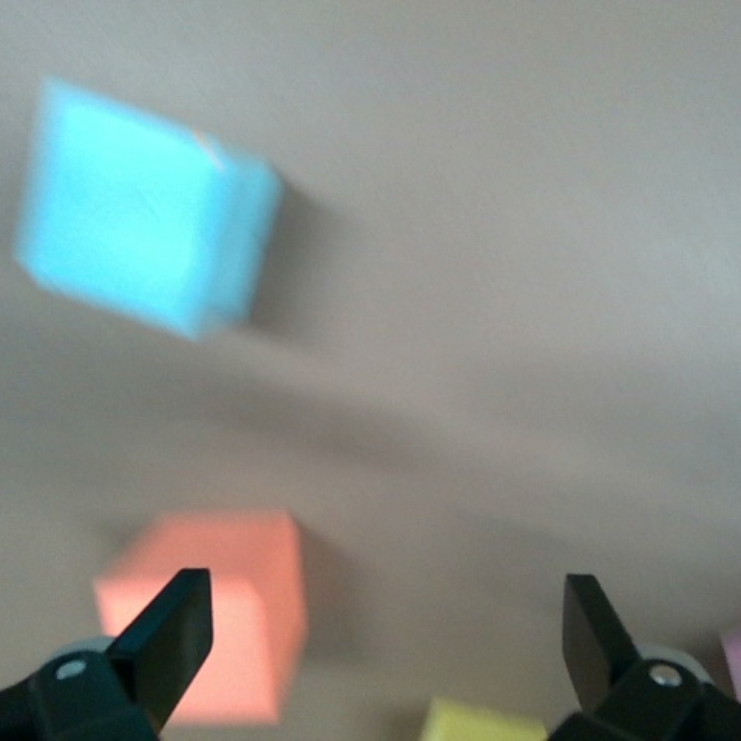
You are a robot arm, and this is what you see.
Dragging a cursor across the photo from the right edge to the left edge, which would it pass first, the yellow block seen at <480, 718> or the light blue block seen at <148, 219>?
the yellow block
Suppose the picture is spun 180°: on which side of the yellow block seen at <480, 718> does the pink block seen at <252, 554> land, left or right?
right
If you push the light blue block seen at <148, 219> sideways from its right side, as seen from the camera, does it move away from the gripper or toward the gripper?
away from the gripper
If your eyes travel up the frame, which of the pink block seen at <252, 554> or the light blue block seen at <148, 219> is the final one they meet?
the light blue block
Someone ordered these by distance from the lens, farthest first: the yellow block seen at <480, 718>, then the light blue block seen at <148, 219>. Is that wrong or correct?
correct
